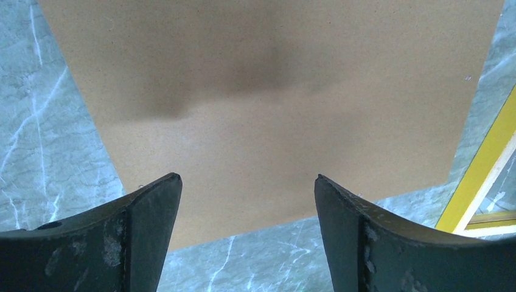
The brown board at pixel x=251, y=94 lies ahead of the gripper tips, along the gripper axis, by 7 centimeters.
